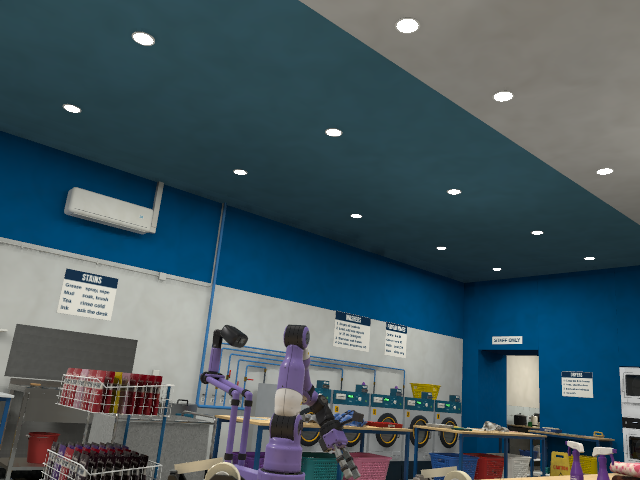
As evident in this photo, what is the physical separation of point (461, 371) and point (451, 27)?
8231mm

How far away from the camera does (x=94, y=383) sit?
8.706 feet

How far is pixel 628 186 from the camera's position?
582.5cm

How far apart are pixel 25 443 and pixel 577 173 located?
6.249 metres

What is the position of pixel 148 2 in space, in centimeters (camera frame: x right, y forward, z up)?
(-113.5, 366.5, 157.2)

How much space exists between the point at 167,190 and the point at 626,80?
5206 mm

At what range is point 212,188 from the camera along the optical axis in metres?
7.054

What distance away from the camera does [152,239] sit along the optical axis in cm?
685.3

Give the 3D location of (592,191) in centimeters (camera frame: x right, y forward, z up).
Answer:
(297.2, 603.9, 52.9)

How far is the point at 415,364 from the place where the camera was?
9774 mm

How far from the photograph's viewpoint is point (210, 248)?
737.6 cm

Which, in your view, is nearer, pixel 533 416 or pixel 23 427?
pixel 23 427

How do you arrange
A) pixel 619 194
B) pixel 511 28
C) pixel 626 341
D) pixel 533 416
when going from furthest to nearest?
pixel 533 416 → pixel 626 341 → pixel 619 194 → pixel 511 28

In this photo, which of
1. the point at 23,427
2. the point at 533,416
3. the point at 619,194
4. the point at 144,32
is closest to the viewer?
the point at 144,32

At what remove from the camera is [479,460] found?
6.651 meters

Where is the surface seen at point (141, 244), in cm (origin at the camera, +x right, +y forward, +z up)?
(-217.6, 675.0, -5.5)

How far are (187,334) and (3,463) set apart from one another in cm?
240.4

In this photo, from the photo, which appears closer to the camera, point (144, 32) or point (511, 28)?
point (511, 28)

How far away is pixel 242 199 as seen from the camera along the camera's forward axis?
24.160ft

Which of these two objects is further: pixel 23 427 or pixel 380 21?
pixel 23 427

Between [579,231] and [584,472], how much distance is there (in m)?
3.648

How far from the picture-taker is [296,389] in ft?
4.679

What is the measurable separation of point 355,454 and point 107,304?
3.243 metres
